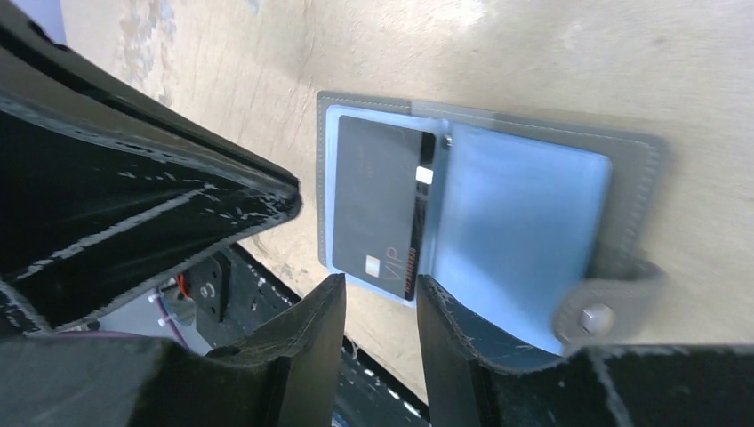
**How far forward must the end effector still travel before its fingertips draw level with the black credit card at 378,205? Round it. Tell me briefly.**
About 5 cm.

